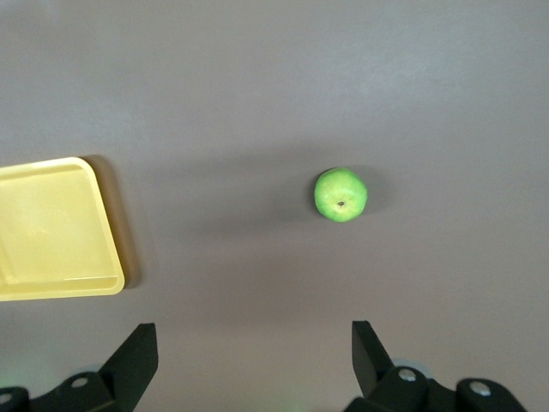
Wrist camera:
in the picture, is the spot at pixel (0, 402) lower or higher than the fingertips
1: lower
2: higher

1

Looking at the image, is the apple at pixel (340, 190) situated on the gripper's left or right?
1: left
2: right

2

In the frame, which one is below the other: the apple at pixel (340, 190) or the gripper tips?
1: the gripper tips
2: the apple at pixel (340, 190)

1

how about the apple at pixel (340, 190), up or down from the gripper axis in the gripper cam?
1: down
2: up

2

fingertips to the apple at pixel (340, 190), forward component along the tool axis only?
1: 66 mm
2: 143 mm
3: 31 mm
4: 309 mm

4

